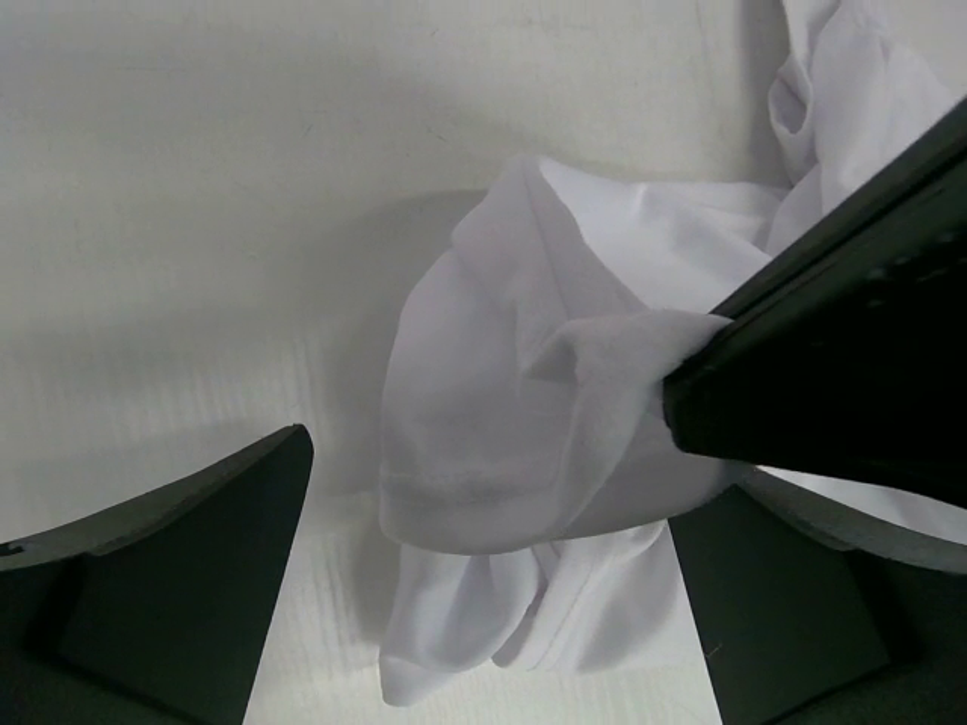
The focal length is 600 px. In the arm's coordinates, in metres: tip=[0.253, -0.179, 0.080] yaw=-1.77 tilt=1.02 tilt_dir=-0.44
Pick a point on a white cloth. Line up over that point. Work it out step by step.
White cloth: at (576, 286)
Where the gripper would land: (480, 440)
Offset right in the picture ~ 0.000 m
Offset up in the picture ~ 0.029 m
Picture right, in the arm's axes = (cos(yaw), sin(yaw)) = (cos(-1.77), sin(-1.77)) = (-0.198, -0.980)
Picture up, in the arm's axes = (-sin(yaw), cos(yaw)) = (0.980, -0.198)
Move = offset right * picture right + offset up * picture up = 0.000 * (-0.198, -0.980) + 0.029 * (0.980, -0.198) = (0.028, -0.006) m
Goal = tip + move = (0.253, -0.179) + (0.028, -0.006) = (0.281, -0.185) m
Length of the move = sqrt(0.028**2 + (-0.006)**2) = 0.029 m
Already lined up (within 0.02 m)? 0.029 >= 0.02, so no
